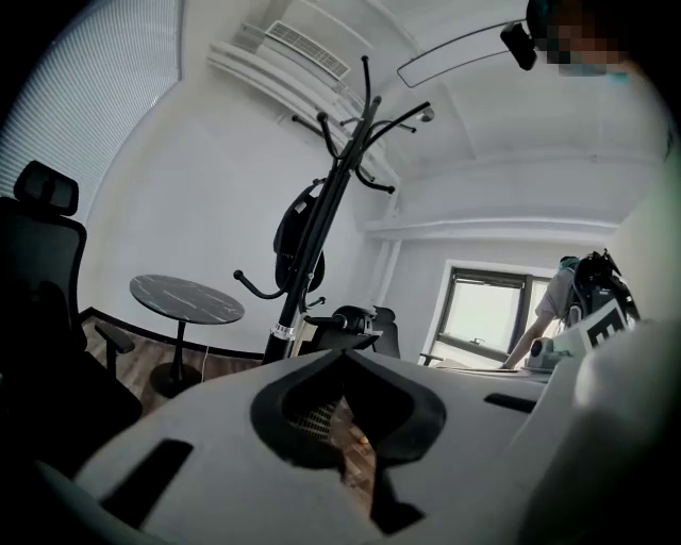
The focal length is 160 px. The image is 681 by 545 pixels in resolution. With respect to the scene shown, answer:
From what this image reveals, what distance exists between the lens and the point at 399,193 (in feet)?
7.30

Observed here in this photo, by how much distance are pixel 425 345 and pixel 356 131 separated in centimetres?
194.7

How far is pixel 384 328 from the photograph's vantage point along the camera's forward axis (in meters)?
1.48

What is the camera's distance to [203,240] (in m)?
1.16

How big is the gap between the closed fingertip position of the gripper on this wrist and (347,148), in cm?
39.9

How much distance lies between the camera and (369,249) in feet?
7.61

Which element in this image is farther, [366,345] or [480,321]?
[480,321]

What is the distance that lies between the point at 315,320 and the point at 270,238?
152.1 centimetres

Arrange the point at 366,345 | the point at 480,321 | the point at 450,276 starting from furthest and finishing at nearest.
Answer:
the point at 450,276 > the point at 480,321 > the point at 366,345

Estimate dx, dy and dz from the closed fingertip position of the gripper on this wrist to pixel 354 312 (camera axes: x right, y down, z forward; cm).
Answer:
(7.6, 19.8, 86.3)

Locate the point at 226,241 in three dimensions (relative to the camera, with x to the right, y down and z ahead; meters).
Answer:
(-1.064, -0.284, 1.290)

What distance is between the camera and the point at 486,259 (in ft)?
4.58

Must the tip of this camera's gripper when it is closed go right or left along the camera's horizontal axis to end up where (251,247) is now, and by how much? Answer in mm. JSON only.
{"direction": "left", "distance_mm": 881}

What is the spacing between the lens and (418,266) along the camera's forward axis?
6.328ft

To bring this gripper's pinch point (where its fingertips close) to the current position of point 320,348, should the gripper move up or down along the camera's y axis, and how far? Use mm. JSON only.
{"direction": "down", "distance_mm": 428}

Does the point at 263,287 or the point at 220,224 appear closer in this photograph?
the point at 220,224

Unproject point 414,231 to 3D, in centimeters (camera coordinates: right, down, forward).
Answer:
(85.9, -47.4, 176.5)

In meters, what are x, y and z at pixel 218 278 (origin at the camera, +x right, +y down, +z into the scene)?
(-1.132, 0.061, 1.277)

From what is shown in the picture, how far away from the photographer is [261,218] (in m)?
1.47

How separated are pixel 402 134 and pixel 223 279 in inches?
110.35

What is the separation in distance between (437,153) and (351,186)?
1.36 m

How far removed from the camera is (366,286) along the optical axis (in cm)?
216.3

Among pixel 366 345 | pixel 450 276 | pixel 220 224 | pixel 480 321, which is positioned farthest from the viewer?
pixel 450 276

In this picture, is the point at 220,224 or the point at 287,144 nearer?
the point at 220,224

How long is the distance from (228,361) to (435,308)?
2.30 metres

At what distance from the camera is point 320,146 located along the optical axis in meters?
1.79

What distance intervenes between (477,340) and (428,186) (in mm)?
2092
